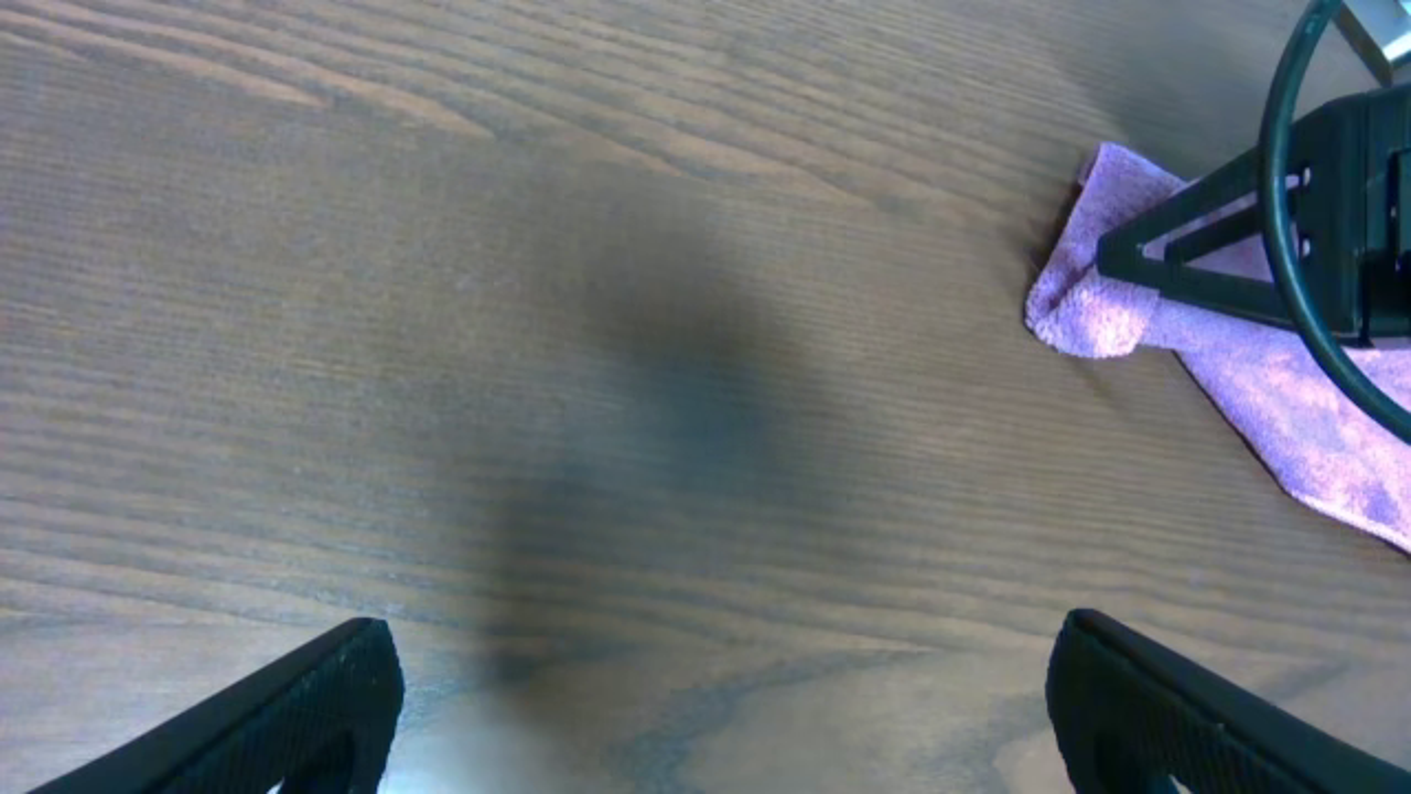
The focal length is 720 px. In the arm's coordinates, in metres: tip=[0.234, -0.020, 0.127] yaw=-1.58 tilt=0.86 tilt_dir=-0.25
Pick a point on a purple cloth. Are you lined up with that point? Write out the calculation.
Purple cloth: pixel (1334, 459)
Where the gripper would land, going straight down: (583, 661)
Offset right in the picture ≈ 0.331 m
Offset up in the picture ≈ 0.090 m
Picture right, in the arm's axes = (cos(yaw), sin(yaw)) = (cos(-1.58), sin(-1.58)) = (-0.009, -1.000)
Picture up, in the arm's axes = (-sin(yaw), cos(yaw)) = (1.000, -0.009)
Move = offset right * picture right + offset up * picture up = 0.331 * (-0.009, -1.000) + 0.090 * (1.000, -0.009) = (0.087, -0.332) m
Target = tip + move = (0.234, -0.020) + (0.087, -0.332) = (0.321, -0.352) m
Distance to move = sqrt(0.087^2 + (-0.332)^2) = 0.343 m
Lined up (within 0.02 m)? 0.343 >= 0.02, so no
